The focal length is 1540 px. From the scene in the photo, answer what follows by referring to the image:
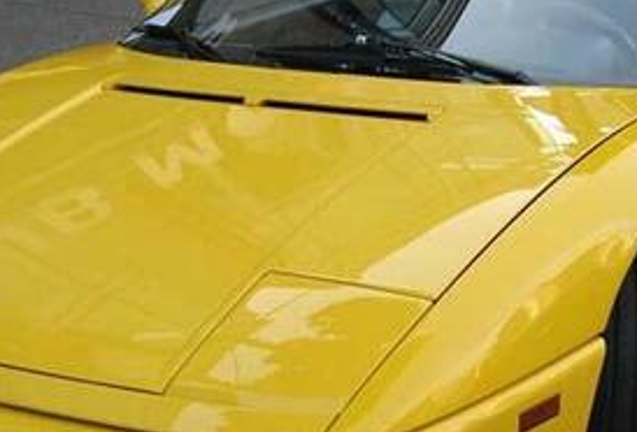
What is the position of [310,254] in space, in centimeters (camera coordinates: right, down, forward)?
(-1, 7, 275)

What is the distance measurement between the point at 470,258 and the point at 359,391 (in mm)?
378

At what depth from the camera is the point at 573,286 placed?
2718 mm

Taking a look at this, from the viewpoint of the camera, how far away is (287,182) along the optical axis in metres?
3.01

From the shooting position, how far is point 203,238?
2.84 m

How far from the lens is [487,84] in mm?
3418

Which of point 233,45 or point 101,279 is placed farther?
point 233,45

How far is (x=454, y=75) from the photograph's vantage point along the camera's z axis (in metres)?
3.47

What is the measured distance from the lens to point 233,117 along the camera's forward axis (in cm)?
334

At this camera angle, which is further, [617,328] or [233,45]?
[233,45]

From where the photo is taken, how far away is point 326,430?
2392 millimetres

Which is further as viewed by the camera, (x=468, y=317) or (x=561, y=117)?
(x=561, y=117)

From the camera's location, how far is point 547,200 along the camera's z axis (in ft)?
9.37

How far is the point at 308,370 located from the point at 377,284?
245 mm

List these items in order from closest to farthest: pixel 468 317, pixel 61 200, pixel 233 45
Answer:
pixel 468 317, pixel 61 200, pixel 233 45

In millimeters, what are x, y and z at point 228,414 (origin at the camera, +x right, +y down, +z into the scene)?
(-141, 313, 2425)

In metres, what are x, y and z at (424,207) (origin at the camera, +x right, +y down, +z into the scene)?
(0.20, -0.01, 2.86)

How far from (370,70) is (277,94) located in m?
0.23

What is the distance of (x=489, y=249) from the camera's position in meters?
2.71

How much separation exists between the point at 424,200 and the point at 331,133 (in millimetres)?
383

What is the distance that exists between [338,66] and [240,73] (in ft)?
0.74

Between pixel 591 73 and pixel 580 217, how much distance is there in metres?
0.72

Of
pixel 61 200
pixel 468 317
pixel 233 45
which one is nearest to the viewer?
pixel 468 317
